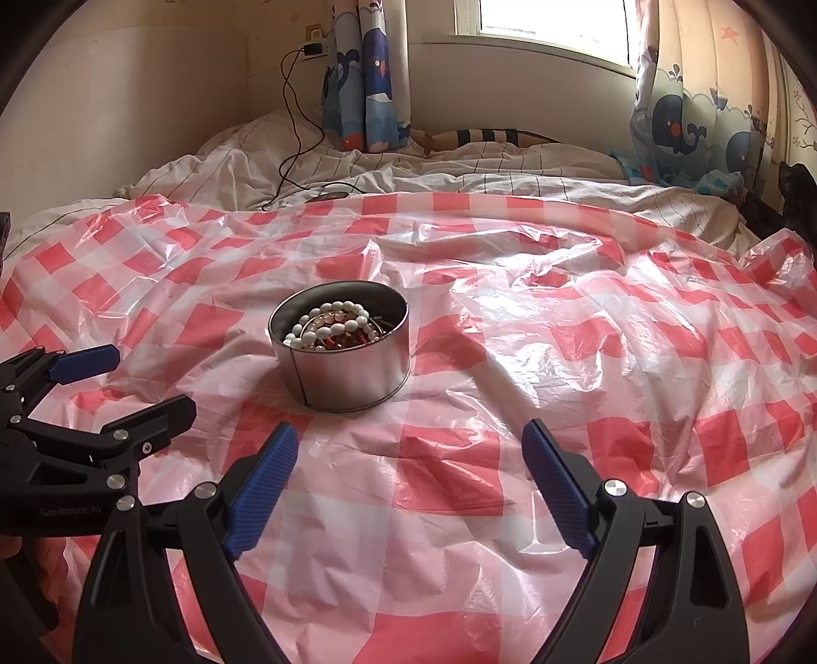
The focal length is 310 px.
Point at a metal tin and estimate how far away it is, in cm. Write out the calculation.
Location: (350, 379)
Edge pixels: (275, 348), (409, 344)
Span in the image = sqrt((409 - 275)^2 + (348 - 344)^2) = 134 px
Physical span: about 8.7 cm
Depth = focal length * physical span / span in the image = 310 * 8.7 / 134 = 20.1 cm
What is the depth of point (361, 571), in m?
0.118
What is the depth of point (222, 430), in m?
0.177
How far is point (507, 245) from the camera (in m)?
0.365
